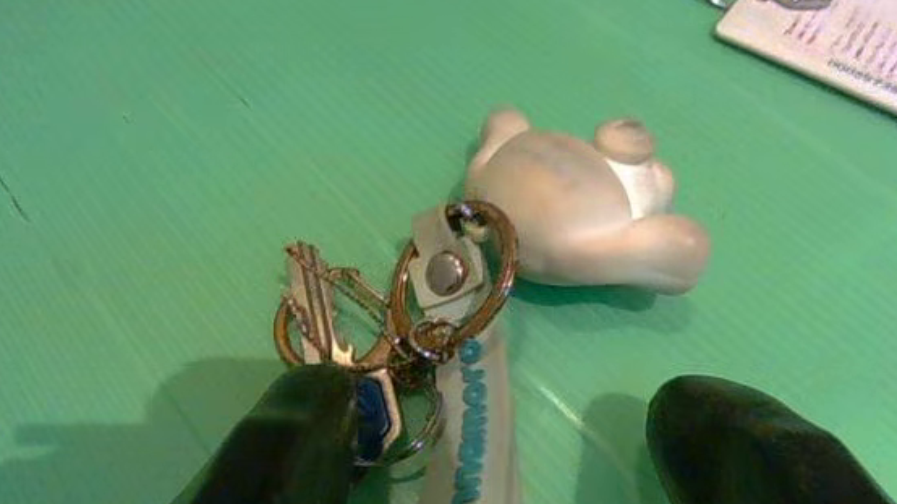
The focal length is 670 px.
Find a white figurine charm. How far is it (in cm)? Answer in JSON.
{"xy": [583, 213], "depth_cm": 11.7}
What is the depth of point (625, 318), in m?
0.131
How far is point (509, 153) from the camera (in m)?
0.126
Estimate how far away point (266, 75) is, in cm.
16.3
